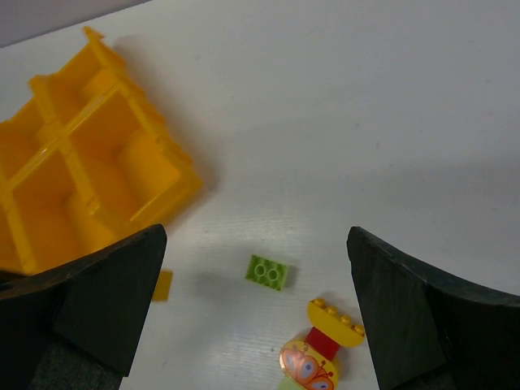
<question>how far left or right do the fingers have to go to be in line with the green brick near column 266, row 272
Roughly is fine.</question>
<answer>Right by 4 millimeters</answer>
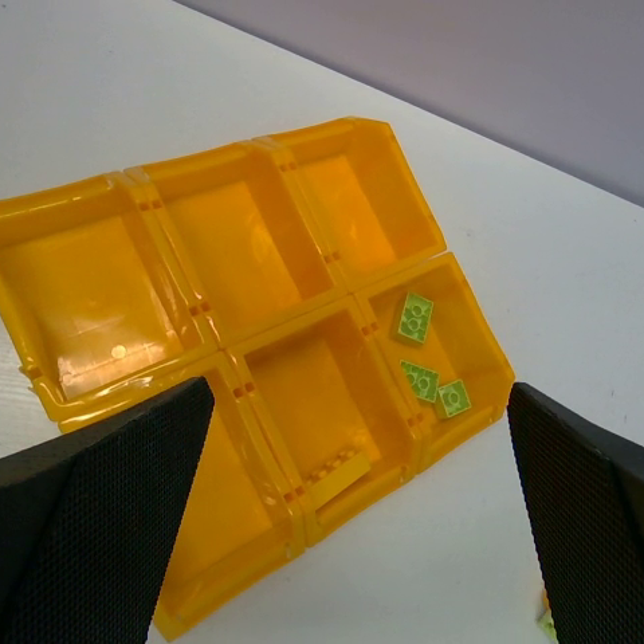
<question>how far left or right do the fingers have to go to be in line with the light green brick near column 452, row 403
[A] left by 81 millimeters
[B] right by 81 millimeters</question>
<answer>[B]</answer>
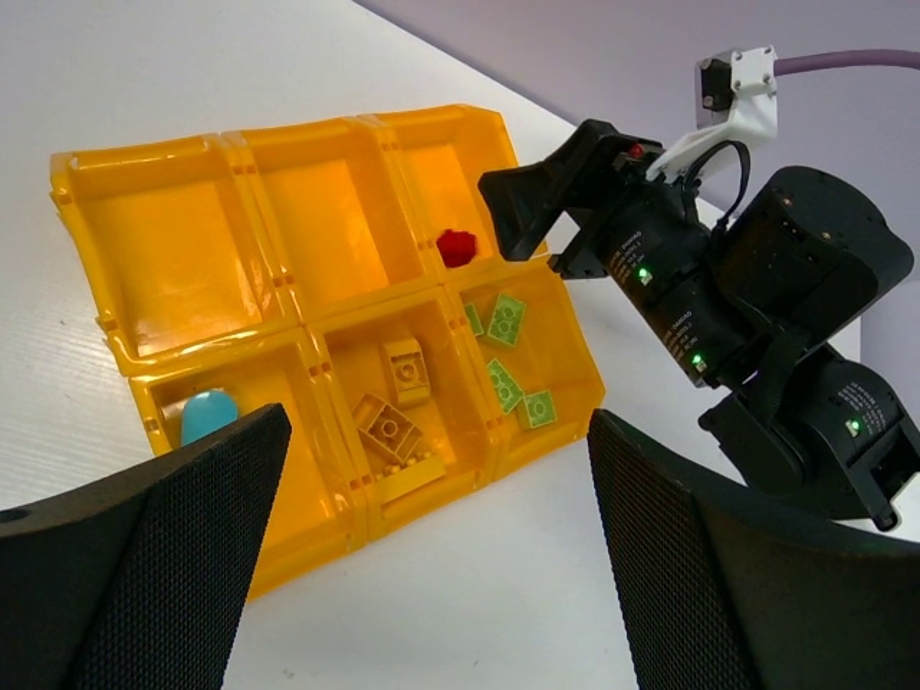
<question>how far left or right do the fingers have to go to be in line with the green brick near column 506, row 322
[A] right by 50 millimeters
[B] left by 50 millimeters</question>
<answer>[A]</answer>
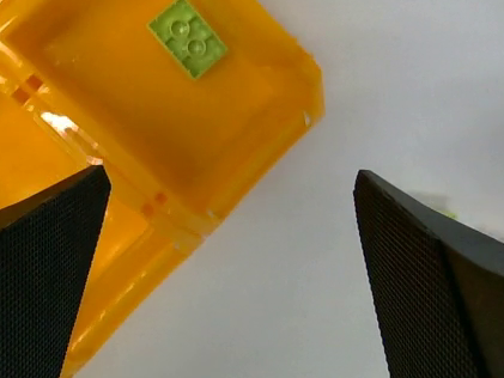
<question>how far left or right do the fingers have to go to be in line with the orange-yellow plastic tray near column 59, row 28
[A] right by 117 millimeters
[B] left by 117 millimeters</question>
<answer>[B]</answer>
